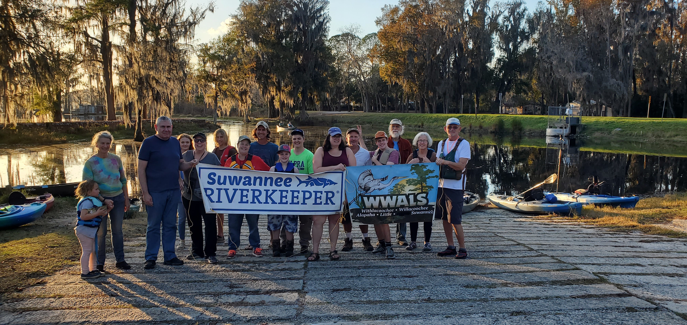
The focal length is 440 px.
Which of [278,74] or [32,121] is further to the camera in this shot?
[278,74]

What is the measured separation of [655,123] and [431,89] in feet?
76.0

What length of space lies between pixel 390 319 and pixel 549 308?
1462mm

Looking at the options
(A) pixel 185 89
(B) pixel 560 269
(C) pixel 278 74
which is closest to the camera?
(B) pixel 560 269

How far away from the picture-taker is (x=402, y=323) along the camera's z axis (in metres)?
3.82

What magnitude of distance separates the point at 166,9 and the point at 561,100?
48988 mm

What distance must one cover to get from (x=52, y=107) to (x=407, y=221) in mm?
35276

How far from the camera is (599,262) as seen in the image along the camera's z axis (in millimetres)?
5469

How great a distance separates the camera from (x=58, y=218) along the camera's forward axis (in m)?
9.45

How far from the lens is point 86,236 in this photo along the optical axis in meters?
4.92

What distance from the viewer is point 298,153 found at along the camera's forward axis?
5.98 meters

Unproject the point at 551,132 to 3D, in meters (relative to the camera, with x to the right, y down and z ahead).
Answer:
(18.07, -2.61, 38.62)

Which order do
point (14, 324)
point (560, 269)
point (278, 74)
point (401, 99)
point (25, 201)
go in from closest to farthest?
1. point (14, 324)
2. point (560, 269)
3. point (25, 201)
4. point (278, 74)
5. point (401, 99)

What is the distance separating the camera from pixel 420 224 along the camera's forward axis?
30.5ft

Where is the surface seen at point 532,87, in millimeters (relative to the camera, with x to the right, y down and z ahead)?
(26476, -10550, 62250)

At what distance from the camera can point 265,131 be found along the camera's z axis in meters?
6.31

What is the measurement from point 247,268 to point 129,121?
27523 millimetres

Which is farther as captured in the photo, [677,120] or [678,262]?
[677,120]

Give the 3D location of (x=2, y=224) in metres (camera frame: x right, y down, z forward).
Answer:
(-5.97, 1.10, 7.80)

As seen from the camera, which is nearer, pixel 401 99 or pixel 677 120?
pixel 677 120

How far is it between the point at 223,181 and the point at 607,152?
32179 millimetres

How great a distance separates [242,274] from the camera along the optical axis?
5133 millimetres

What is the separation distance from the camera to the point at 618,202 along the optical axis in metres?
12.9
